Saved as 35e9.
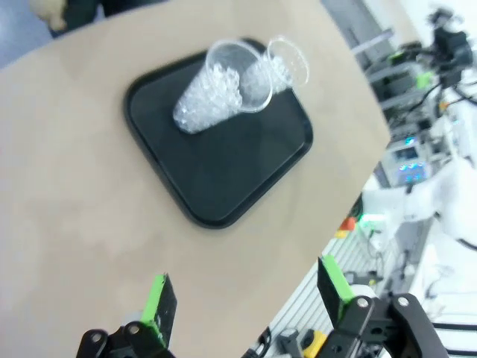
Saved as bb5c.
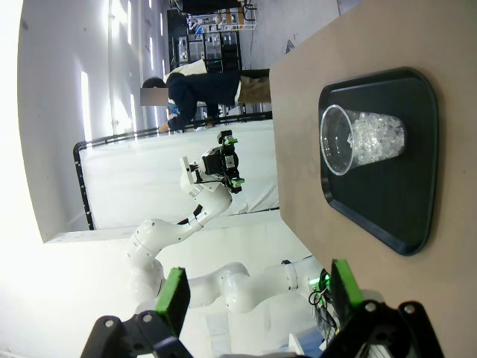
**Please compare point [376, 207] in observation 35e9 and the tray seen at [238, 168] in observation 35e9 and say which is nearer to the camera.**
The tray seen at [238, 168] in observation 35e9, I think.

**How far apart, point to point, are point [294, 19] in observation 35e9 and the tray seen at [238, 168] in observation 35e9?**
46.1 centimeters or so.

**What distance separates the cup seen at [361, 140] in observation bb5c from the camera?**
Looks like 30.2 centimeters.

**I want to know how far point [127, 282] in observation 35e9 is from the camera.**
About 32.7 centimeters.

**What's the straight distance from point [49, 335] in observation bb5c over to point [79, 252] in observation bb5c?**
Roughly 102.7 centimeters in a straight line.

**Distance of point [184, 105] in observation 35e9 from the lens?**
Maybe 35.1 centimeters.

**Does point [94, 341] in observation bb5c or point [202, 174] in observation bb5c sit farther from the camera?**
Point [202, 174] in observation bb5c is the farther one.

